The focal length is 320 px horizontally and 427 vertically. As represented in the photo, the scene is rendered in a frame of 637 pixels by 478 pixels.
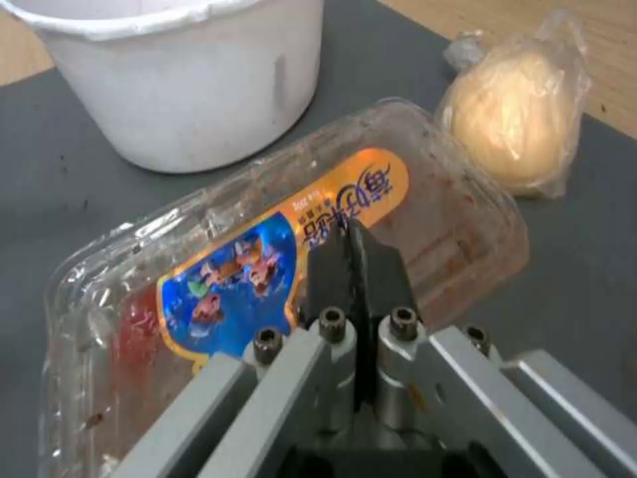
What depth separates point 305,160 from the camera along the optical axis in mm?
219

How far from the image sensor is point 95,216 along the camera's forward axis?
0.212 meters

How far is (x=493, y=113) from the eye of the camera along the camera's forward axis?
18.3 cm

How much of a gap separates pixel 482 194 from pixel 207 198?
0.562 feet

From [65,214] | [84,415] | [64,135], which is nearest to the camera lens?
[84,415]

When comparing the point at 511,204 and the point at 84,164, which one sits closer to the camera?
the point at 511,204

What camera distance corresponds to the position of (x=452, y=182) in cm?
19.9

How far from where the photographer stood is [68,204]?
22.1 cm

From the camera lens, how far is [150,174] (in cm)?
22.8

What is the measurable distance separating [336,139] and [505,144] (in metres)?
0.106

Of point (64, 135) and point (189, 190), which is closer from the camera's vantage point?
point (189, 190)

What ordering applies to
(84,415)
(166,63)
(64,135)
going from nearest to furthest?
(84,415), (166,63), (64,135)

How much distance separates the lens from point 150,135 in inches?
8.30

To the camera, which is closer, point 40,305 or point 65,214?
point 40,305

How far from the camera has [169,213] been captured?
0.205 m

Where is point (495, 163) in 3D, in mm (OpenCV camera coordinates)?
(104, -33, 191)

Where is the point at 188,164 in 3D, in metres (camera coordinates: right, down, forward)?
(-0.091, -0.037, 0.221)

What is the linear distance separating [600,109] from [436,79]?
0.372 ft

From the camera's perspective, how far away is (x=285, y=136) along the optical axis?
24.2 cm

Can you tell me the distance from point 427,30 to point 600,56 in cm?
14.1

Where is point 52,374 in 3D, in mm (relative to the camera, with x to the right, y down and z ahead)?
(-132, 51, 157)

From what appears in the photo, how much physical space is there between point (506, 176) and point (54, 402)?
256 millimetres

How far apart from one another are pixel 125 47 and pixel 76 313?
111 mm
